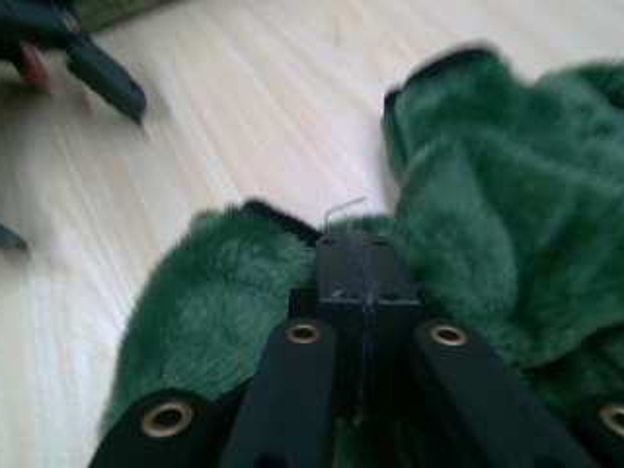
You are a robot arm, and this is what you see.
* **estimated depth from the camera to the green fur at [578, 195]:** 11.7cm
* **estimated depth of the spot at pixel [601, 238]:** 11.1cm
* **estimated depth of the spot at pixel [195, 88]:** 22.8cm
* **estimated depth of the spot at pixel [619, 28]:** 21.7cm
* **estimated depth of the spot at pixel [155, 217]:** 18.9cm
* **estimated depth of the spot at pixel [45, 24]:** 18.4cm
